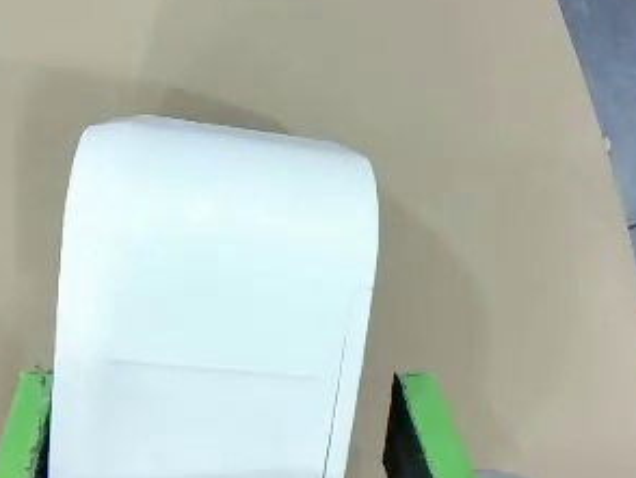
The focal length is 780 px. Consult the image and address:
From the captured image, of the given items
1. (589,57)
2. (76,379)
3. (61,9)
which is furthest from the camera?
(589,57)

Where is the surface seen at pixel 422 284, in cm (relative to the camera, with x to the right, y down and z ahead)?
(2.5, 1.1, 18.6)

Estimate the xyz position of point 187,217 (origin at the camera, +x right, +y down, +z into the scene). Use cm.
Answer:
(-1.8, -0.3, 10.6)

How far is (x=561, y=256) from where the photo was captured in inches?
7.37

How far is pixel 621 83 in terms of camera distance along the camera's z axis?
102.5 cm

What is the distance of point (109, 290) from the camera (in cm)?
10.6

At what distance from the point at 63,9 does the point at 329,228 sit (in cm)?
9.7

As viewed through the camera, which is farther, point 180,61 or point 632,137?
point 632,137

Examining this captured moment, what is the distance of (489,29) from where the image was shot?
17.5 cm

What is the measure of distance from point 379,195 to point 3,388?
105mm

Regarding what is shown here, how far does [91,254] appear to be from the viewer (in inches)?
4.16

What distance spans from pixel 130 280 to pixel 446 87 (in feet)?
0.324

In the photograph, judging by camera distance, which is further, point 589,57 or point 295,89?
point 589,57

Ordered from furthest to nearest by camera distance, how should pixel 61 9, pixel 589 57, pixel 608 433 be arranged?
pixel 589 57
pixel 608 433
pixel 61 9

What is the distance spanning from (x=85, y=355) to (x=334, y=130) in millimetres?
88

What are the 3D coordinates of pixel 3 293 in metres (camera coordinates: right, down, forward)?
(-0.076, 0.014, 0.179)

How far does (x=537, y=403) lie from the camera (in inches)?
7.66

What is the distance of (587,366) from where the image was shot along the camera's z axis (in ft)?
0.635

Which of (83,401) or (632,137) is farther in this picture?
(632,137)

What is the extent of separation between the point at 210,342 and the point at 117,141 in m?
0.031

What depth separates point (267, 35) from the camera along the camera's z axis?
172 millimetres

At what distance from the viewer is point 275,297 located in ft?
0.359

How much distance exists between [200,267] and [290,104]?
7.6cm
